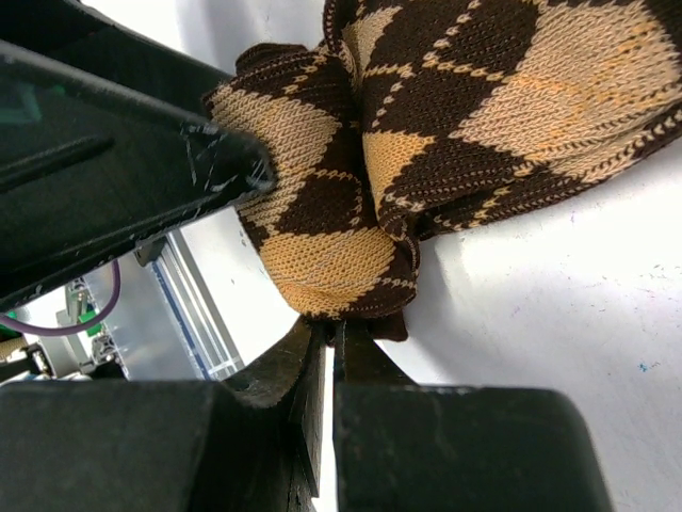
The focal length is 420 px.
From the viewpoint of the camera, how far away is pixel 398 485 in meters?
0.029

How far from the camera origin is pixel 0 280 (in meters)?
0.091

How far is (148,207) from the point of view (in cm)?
9.5

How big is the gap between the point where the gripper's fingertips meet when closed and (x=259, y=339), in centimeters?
12.0

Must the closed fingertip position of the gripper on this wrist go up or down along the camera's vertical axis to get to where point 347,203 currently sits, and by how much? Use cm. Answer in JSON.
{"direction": "up", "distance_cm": 3.1}

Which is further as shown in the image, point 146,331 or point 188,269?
point 146,331

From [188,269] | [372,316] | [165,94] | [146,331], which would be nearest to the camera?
[372,316]

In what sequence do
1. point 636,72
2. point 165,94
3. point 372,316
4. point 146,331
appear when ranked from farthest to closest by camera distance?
point 146,331, point 165,94, point 372,316, point 636,72

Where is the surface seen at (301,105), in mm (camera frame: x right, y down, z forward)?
(-12, -36, 100)

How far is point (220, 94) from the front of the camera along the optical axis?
0.333ft

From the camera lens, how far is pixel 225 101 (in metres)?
0.101

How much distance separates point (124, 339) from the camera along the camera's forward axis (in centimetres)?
61.6

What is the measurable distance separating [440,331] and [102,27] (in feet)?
0.499

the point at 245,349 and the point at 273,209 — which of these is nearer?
the point at 273,209

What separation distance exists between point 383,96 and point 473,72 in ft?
0.071

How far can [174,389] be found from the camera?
0.034m

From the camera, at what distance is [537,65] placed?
0.076m

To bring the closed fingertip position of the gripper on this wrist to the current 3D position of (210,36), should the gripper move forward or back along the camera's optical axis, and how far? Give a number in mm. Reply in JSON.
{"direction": "forward", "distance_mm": 30}

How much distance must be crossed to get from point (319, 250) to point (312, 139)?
2.7 cm

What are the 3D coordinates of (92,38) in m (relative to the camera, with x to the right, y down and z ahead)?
(-0.087, -0.073, 0.140)

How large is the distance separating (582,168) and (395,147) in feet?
0.122

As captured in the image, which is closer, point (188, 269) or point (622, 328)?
point (622, 328)

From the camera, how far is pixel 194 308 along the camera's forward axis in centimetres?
31.9

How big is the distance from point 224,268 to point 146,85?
0.129 meters

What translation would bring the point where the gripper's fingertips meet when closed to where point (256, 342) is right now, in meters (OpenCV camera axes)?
(-0.053, 0.037, 0.110)

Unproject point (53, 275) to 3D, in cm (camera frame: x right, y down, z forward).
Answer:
(-6.5, 0.5, 9.1)

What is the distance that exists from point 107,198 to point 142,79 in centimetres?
7.7
